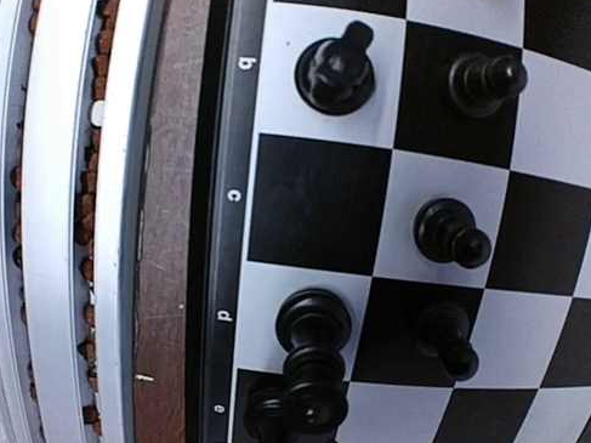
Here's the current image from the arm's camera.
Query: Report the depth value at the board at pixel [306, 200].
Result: 9.7 cm
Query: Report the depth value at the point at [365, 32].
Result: 6.6 cm
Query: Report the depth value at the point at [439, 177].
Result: 9.5 cm
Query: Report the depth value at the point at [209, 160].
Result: 9.6 cm
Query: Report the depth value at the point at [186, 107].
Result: 10.9 cm
